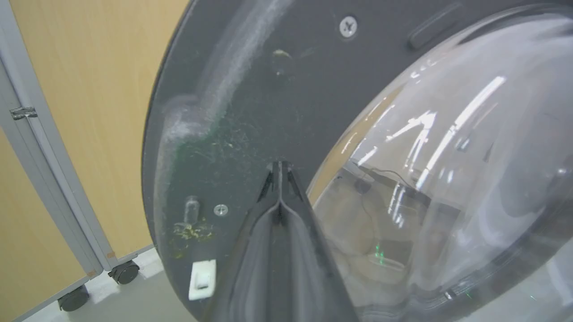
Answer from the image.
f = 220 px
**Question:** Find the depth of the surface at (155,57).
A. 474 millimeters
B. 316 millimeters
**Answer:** A. 474 millimeters

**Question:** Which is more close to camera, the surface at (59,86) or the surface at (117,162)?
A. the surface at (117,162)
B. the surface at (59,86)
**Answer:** B. the surface at (59,86)

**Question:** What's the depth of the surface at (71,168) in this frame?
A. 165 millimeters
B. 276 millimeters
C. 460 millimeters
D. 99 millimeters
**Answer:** C. 460 millimeters

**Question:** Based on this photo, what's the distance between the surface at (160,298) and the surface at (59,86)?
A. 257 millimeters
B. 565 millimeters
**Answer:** B. 565 millimeters

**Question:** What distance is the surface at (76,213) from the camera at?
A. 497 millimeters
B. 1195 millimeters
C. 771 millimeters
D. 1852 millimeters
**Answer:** A. 497 millimeters

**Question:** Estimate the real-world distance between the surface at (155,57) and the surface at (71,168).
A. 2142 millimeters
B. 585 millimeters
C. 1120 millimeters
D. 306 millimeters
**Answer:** D. 306 millimeters

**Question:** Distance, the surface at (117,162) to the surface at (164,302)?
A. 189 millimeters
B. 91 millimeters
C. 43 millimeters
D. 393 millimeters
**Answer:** D. 393 millimeters

